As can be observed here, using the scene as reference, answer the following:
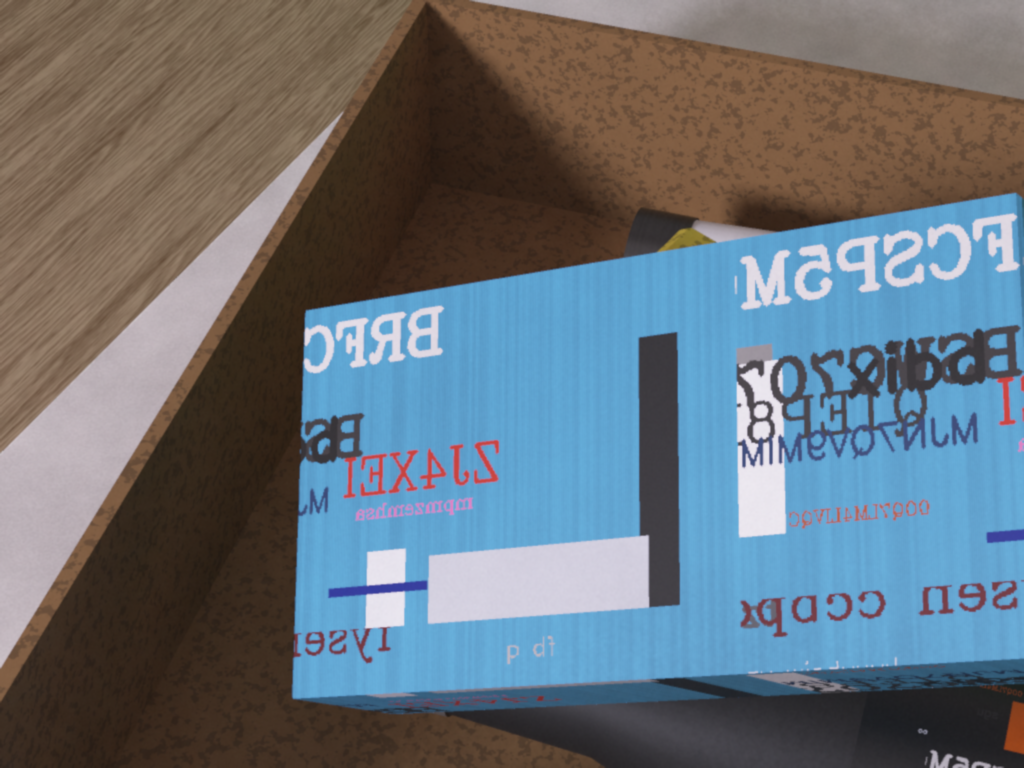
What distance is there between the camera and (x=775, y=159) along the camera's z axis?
673mm

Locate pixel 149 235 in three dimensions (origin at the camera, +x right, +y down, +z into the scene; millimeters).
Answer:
(-343, -140, 2046)

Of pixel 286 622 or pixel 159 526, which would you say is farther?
pixel 286 622

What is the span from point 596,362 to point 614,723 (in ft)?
0.34

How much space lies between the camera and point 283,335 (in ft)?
1.99

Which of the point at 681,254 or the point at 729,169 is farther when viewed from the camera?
the point at 729,169

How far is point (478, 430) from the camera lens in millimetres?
461

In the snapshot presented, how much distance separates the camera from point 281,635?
0.58 m

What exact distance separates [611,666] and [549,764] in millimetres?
126

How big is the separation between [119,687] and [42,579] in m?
0.07

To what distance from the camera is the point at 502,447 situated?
0.46m

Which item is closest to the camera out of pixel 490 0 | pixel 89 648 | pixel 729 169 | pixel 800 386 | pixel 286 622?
pixel 800 386

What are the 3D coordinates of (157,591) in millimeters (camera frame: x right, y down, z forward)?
(-91, 53, 553)

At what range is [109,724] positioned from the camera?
1.773 ft

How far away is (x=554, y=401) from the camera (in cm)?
45.2

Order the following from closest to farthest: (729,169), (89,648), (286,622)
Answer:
(89,648) → (286,622) → (729,169)

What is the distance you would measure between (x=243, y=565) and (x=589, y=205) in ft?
0.60

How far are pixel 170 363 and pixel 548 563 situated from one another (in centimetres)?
24.9

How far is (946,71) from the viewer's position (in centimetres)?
77.5

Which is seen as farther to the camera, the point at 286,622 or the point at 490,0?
the point at 490,0

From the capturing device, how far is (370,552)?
1.537ft

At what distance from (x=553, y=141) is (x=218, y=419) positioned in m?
0.18

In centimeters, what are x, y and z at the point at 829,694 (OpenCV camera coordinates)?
(7.2, 7.1, 49.3)
